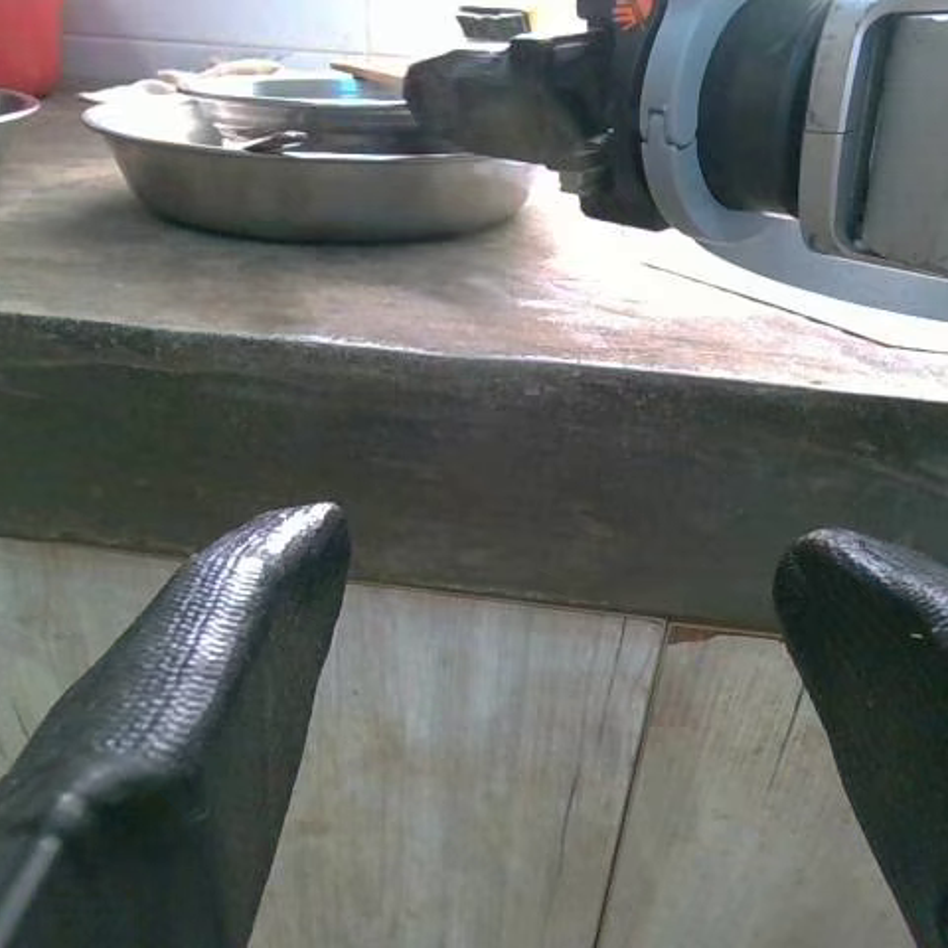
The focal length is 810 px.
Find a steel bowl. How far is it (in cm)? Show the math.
Pixel: (196, 178)
Edge pixels: (113, 150), (500, 222)
Size in pixels = sqrt((500 - 113)^2 + (222 - 150)^2) = 394 px
Physical size: about 14.0 cm
Distance from the camera = focal length * physical size / size in pixels = 810 * 14.0 / 394 = 28.8 cm
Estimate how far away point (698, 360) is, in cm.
21.1
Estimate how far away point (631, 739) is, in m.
0.297
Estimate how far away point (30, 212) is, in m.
0.303
